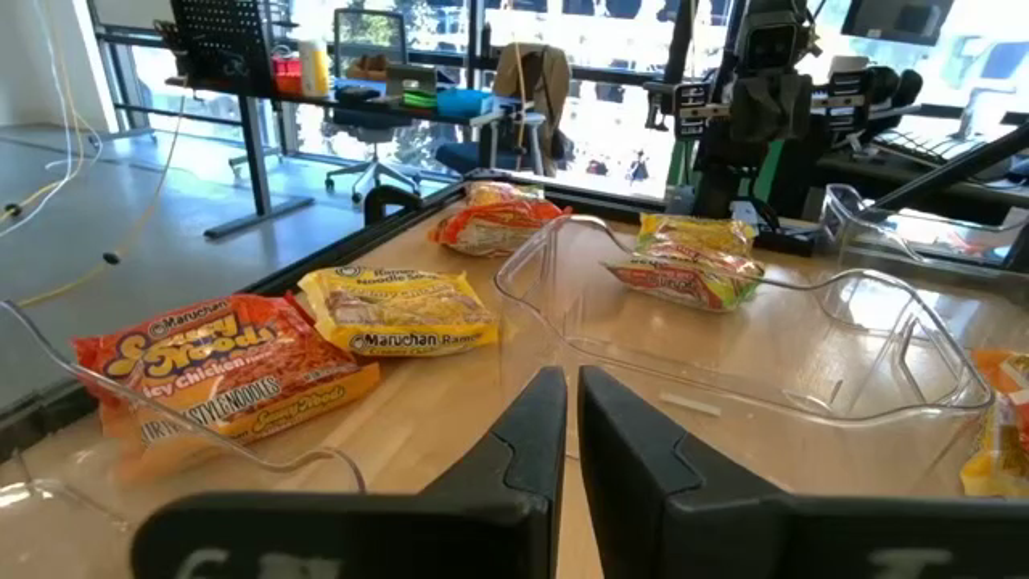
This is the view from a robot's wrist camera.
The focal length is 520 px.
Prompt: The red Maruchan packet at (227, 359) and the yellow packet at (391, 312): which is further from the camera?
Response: yellow packet

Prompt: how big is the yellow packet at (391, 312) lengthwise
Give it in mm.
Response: 138

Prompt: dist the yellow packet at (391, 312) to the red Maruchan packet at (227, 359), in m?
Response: 0.117

